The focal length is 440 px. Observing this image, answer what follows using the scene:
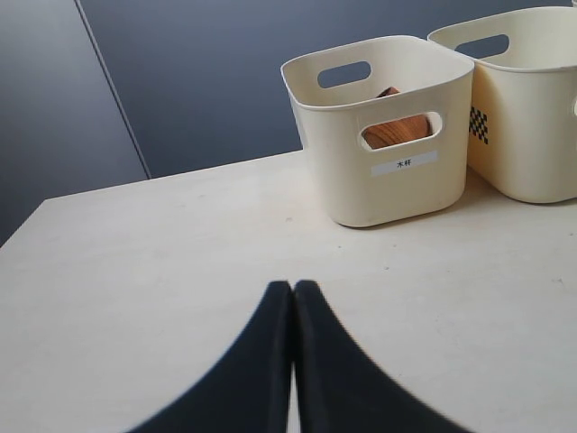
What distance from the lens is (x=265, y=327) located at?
0.296 ft

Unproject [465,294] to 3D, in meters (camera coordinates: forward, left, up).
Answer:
(0.388, -0.155, -0.085)

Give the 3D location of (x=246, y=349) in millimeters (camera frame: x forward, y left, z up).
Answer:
(82, 7, -28)

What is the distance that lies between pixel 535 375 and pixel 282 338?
0.968 feet

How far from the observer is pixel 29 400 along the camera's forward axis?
0.380 meters

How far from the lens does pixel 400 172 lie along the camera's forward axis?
0.468m

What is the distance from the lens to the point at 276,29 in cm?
99.5

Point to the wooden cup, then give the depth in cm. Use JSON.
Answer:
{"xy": [397, 131], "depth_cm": 56.0}

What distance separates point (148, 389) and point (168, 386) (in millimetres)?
17

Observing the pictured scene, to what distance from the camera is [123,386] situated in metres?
0.374

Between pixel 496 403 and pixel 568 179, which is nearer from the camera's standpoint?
pixel 496 403

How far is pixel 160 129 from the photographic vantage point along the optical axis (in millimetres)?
1089

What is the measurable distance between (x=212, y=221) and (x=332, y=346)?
515 mm

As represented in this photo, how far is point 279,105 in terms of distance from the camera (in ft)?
3.539

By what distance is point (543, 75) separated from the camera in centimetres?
41.0

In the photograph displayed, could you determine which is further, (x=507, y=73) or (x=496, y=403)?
(x=507, y=73)

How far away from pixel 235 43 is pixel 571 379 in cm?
90.1

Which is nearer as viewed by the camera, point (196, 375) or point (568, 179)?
point (196, 375)
